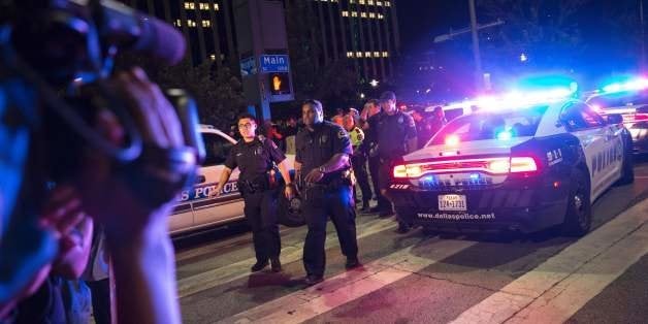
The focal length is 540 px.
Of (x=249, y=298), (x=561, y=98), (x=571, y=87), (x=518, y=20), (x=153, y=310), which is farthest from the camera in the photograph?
(x=518, y=20)

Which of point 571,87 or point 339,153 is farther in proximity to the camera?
point 571,87

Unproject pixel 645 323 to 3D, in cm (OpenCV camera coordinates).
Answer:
(205, 103, 345)

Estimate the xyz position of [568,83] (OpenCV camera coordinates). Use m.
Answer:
(4.49, -1.45, 9.97)

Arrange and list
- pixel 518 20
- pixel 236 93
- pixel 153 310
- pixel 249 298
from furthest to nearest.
pixel 236 93 → pixel 518 20 → pixel 249 298 → pixel 153 310

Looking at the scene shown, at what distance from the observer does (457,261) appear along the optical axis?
205 inches

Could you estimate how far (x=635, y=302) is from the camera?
3.77 meters

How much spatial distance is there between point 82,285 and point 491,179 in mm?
3971

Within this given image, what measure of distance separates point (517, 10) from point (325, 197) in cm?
2357

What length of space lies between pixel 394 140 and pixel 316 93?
1046 inches

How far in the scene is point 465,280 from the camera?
4664 millimetres

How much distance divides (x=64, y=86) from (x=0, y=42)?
294mm

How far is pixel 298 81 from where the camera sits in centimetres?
3117

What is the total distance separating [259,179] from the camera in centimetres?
559

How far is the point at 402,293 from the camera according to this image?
4496 mm

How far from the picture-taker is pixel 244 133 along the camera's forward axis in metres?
5.68

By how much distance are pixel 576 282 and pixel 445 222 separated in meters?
1.49

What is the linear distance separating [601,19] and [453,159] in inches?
1052

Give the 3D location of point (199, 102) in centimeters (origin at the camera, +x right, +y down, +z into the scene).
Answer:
(-31, -15, 136)

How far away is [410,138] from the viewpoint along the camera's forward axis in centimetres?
746

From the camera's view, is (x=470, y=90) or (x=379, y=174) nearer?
(x=379, y=174)

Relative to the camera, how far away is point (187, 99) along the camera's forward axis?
43.8 inches

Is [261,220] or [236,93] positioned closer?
[261,220]
